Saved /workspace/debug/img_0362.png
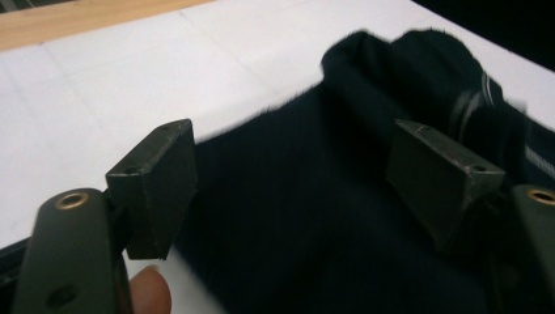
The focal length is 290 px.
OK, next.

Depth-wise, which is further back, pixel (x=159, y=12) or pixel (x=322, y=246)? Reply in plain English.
In this photo, of pixel (x=159, y=12) and pixel (x=322, y=246), the more distant one is pixel (x=159, y=12).

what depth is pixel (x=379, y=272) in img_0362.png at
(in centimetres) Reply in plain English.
From the lens, pixel (x=379, y=272) in img_0362.png is about 14.6 cm away.

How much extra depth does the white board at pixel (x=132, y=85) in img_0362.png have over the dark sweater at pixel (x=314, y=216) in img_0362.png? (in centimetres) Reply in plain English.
Compared with the dark sweater at pixel (x=314, y=216) in img_0362.png, the white board at pixel (x=132, y=85) in img_0362.png is farther from the lens by 4.9 cm.

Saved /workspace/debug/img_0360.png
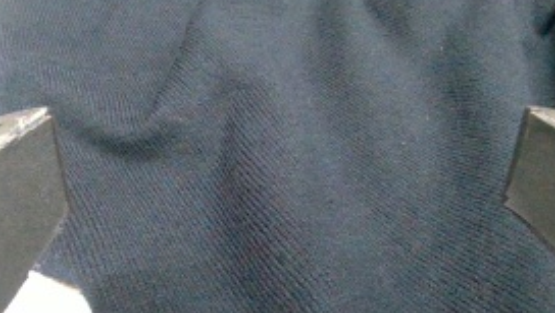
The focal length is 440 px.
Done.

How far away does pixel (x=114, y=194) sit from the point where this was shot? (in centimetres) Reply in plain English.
As far as I can tell, pixel (x=114, y=194) is 13.6 cm from the camera.

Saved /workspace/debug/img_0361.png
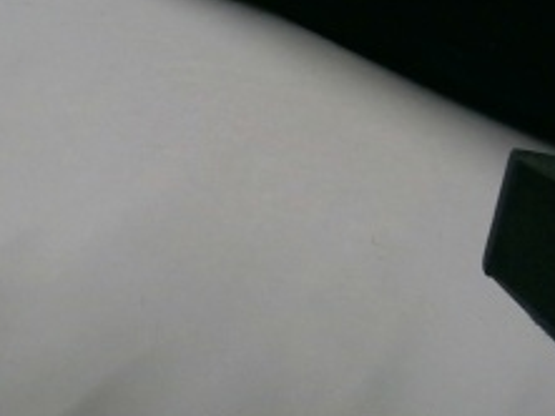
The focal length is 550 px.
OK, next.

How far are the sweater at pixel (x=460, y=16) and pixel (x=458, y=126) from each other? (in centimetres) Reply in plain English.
The Euclidean distance from the sweater at pixel (x=460, y=16) to pixel (x=458, y=126) measures 4.1 cm.

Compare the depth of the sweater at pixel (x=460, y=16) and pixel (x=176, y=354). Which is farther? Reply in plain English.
Looking at the sweater at pixel (x=460, y=16) and pixel (x=176, y=354), the one further back is the sweater at pixel (x=460, y=16).

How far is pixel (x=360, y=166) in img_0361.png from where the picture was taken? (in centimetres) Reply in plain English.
The z-distance from the camera to pixel (x=360, y=166) in img_0361.png is 18.7 cm.

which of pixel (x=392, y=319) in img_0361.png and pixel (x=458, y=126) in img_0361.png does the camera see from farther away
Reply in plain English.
Of the pair pixel (x=392, y=319) in img_0361.png and pixel (x=458, y=126) in img_0361.png, the one farther out is pixel (x=458, y=126) in img_0361.png.

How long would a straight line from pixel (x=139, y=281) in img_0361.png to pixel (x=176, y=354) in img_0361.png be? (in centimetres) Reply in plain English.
distance from pixel (x=139, y=281) in img_0361.png to pixel (x=176, y=354) in img_0361.png is roughly 2.2 cm

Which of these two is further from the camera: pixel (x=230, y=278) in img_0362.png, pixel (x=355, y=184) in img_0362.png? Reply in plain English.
Of the pair pixel (x=230, y=278) in img_0362.png and pixel (x=355, y=184) in img_0362.png, the one farther out is pixel (x=355, y=184) in img_0362.png.

